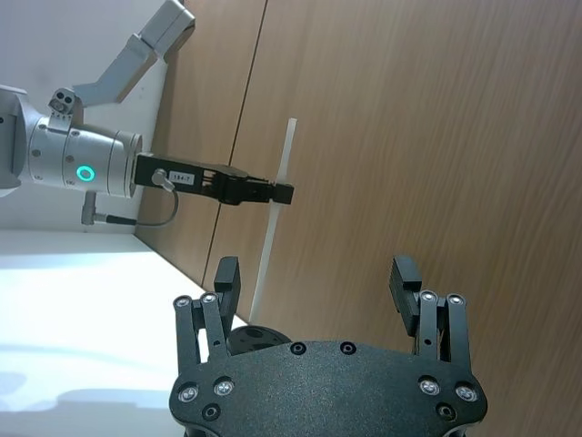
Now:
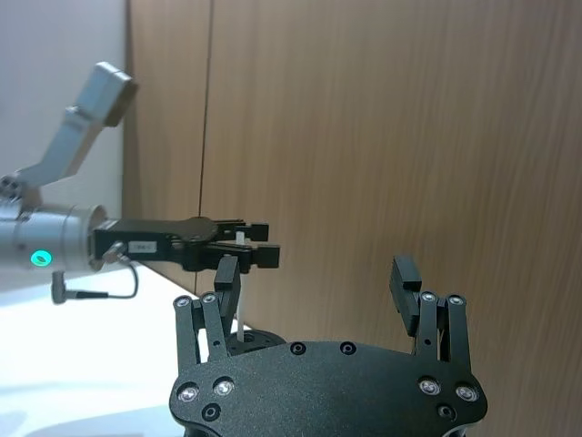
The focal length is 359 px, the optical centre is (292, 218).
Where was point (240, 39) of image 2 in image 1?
[287, 46]
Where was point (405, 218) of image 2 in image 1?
[426, 240]
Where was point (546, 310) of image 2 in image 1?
[558, 352]
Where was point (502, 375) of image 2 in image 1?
[503, 410]
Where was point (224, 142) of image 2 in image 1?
[255, 142]
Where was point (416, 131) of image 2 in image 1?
[450, 157]
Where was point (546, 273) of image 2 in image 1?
[562, 314]
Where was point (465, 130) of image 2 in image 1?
[499, 163]
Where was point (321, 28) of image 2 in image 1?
[369, 46]
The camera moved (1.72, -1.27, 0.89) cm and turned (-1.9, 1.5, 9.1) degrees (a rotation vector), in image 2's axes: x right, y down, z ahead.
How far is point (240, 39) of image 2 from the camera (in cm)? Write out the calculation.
In image 1: (287, 46)
Lens distortion: small
With the camera's turn undone = (287, 46) rotated by (1.9, -1.5, -9.1) degrees = (249, 35)
Shift in x = 249 − 240 = 9 px, too small to triangulate
Estimated depth ≈ 67.5 cm
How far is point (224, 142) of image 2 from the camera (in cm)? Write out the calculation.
In image 1: (255, 142)
Lens distortion: small
With the camera's turn undone = (255, 142) rotated by (1.9, -1.5, -9.1) degrees = (233, 137)
Shift in x = 233 − 224 = 9 px, too small to triangulate
Estimated depth ≈ 72.3 cm
